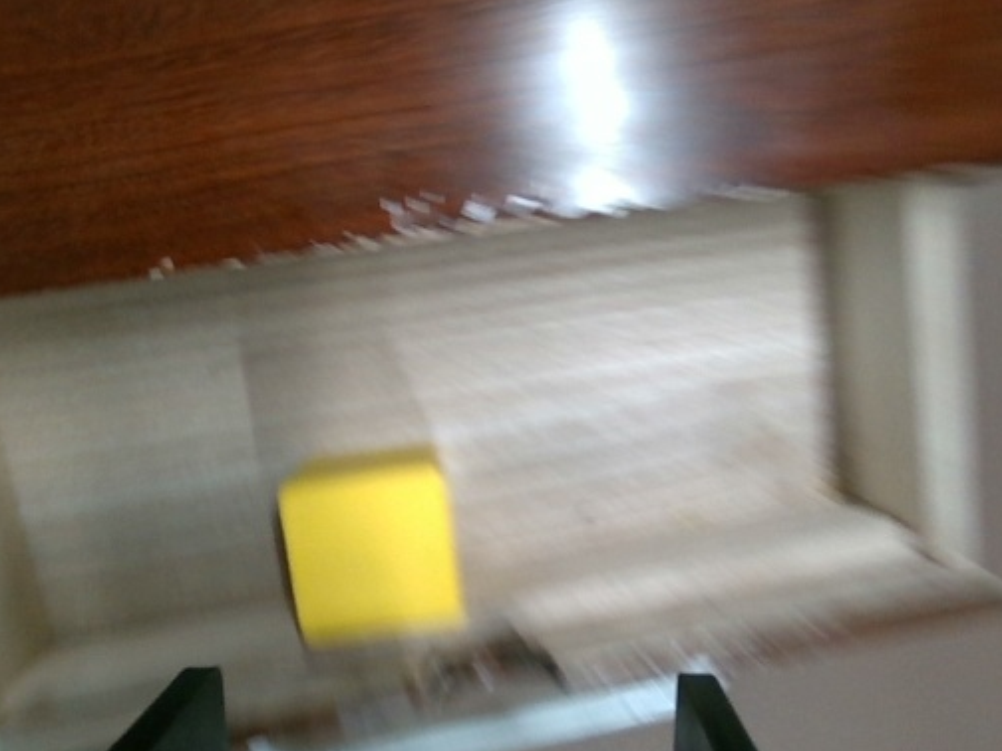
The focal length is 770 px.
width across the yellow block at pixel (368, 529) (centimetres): 5.1
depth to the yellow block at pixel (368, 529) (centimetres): 24.1
